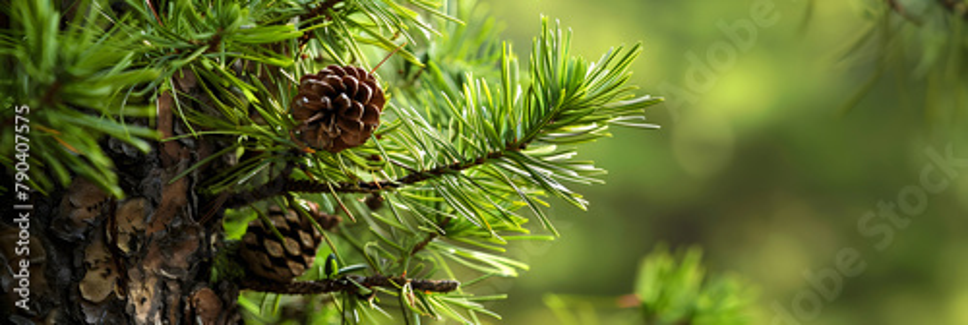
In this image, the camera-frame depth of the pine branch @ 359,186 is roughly 23.9 inches.
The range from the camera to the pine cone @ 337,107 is 22.0 inches.
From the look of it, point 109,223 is 21.8 inches from the camera.
